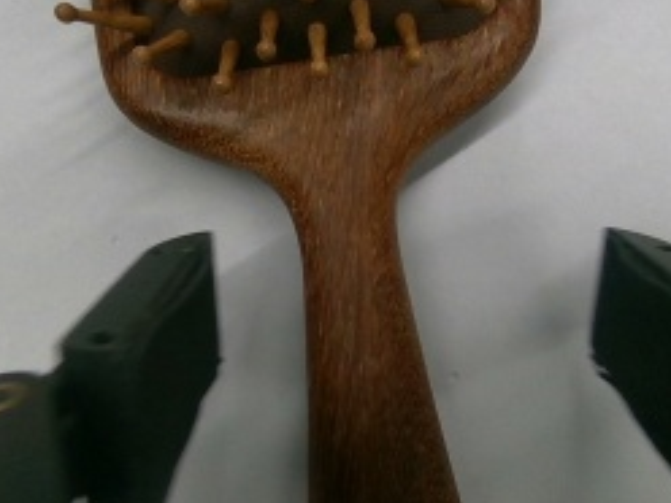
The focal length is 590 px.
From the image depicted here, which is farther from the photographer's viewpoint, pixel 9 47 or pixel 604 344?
pixel 9 47

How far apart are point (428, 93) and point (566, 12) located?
0.136 ft

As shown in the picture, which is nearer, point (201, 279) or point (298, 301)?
point (201, 279)

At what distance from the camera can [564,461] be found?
0.358ft

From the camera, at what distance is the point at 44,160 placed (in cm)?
12.2

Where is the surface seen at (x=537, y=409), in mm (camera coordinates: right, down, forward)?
(38, 30, 110)

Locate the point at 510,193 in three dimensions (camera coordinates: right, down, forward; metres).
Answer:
(0.034, -0.011, 0.114)

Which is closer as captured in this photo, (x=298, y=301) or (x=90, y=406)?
(x=90, y=406)

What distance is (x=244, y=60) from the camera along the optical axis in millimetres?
94

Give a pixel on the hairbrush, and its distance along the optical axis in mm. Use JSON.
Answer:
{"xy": [355, 141], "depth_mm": 101}

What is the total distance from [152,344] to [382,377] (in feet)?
0.138

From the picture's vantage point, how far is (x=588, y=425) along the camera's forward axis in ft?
0.359

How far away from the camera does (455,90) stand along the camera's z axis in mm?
96

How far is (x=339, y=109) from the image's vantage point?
99 mm

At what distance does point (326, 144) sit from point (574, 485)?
0.077 metres

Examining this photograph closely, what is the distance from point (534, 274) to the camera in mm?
113

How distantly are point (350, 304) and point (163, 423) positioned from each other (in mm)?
38

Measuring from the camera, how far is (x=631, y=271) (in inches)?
3.14
